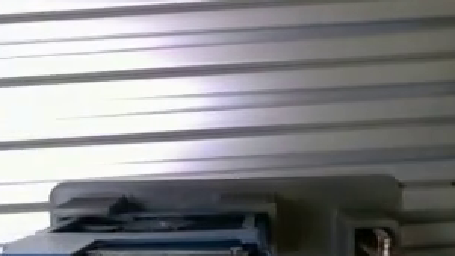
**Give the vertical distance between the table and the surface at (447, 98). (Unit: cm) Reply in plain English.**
Its height is 0.0 cm.

